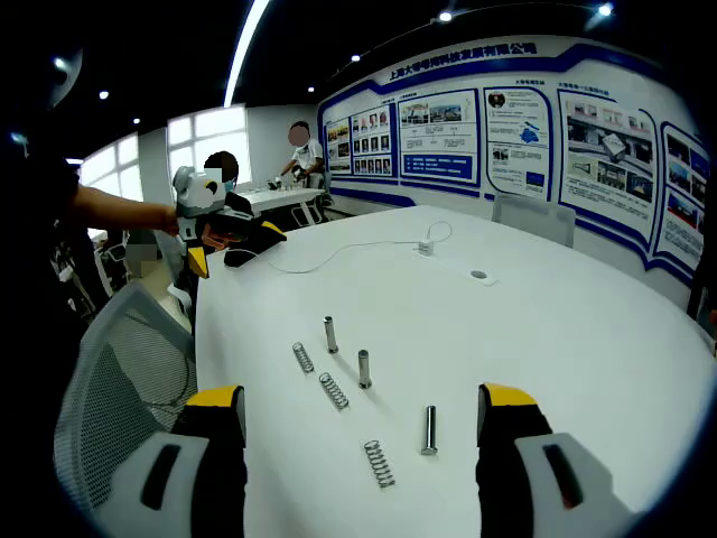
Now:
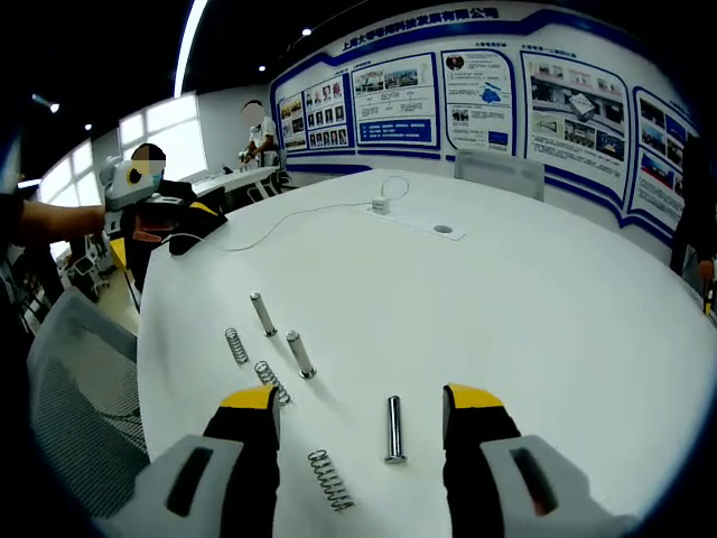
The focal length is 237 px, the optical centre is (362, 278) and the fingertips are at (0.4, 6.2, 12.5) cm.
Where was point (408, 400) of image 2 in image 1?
[442, 409]
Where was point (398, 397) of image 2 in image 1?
[434, 406]
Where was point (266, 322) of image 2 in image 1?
[331, 341]
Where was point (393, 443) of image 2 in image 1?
[428, 439]
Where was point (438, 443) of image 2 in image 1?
[472, 439]
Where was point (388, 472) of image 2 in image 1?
[423, 461]
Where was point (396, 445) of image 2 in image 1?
[430, 441]
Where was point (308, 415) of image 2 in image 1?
[363, 416]
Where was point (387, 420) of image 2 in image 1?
[424, 423]
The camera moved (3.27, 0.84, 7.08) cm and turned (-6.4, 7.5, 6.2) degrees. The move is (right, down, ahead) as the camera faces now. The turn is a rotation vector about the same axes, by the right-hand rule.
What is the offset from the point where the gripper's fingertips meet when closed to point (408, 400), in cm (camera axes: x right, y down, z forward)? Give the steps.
In image 1: (442, 409)
Lens distortion: too large to triangulate
Estimated depth ~ 18.4 cm
Right of the camera ~ 4.0 cm
Down from the camera ~ 10.6 cm
From the fingertips = (right, down, depth) - fingertips = (4.0, 10.6, 18.4) - (0.4, 6.2, 12.5) = (3.6, 4.4, 5.9) cm
Would closing now pinch that exact spot? no
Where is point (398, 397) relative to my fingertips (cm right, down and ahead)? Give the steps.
In image 1: (434, 406)
Lens distortion: too large to triangulate
Estimated depth ~ 17.9 cm
Right of the camera ~ 3.0 cm
Down from the camera ~ 10.0 cm
From the fingertips = (right, down, depth) - fingertips = (3.0, 10.0, 17.9) - (0.4, 6.2, 12.5) = (2.6, 3.8, 5.4) cm
Would closing now pinch that exact spot? no
